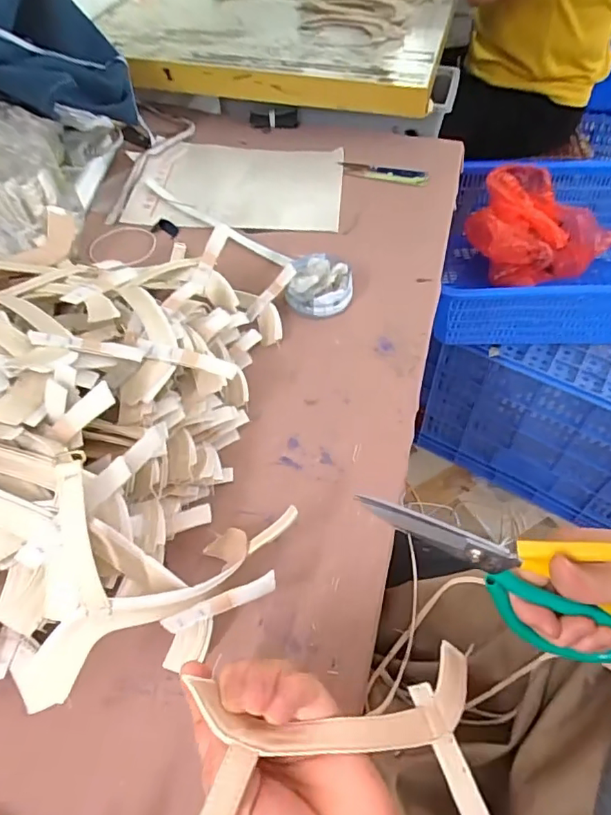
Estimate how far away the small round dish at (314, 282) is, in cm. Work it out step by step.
Edges: (284, 290), (353, 290)
Real span ≈ 7.1 cm
Apparent span = 353 − 284 = 69 px
Focal length ≈ 520 px
Distance = focal length × real span ÷ apparent span = 520 × 7.1 ÷ 69 = 53.5 cm
